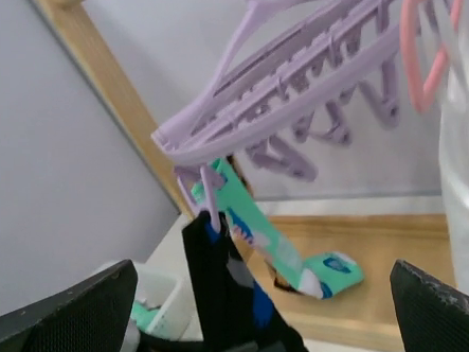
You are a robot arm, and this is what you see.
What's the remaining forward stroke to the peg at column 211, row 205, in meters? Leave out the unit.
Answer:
0.162
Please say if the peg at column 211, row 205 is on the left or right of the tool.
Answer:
left
